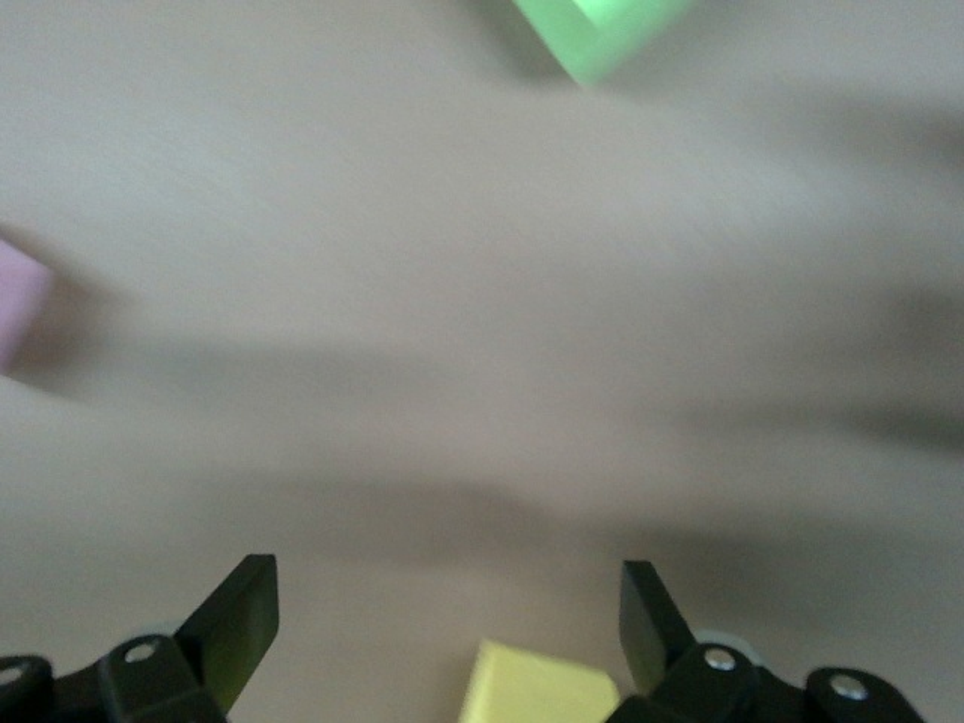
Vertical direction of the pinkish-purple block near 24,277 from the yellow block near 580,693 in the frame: up
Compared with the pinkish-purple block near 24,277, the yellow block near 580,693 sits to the right in the photo.
